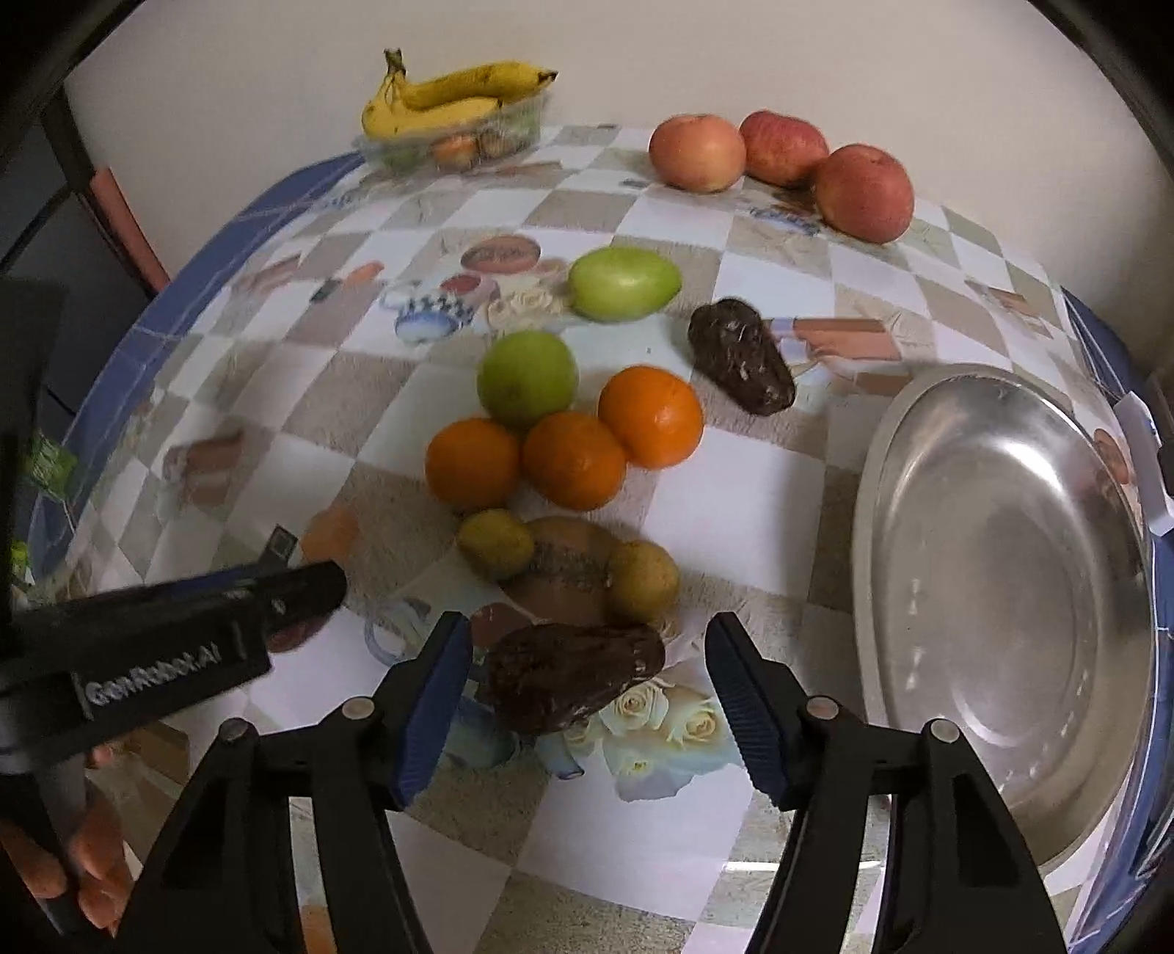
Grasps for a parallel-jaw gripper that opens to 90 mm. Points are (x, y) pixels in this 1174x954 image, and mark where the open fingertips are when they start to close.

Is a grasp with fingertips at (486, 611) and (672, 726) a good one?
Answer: Yes

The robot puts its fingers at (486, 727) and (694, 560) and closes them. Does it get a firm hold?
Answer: Yes

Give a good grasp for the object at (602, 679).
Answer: [[467, 685], [710, 598]]

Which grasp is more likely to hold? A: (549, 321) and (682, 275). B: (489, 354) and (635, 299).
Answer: A

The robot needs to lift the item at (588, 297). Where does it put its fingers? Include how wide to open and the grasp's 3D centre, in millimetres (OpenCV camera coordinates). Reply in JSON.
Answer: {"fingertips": [[550, 301], [686, 280]], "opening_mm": 71, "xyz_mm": [18, -109, 208]}

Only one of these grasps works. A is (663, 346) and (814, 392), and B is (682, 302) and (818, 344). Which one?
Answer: A

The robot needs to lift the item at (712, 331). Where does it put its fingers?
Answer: [[671, 387], [789, 341]]

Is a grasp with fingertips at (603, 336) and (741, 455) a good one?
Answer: No

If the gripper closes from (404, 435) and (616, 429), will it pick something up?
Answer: No

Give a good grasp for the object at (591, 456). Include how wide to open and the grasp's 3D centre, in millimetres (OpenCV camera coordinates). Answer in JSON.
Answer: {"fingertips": [[412, 497], [591, 373]], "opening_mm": 89, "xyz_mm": [-32, -29, 174]}

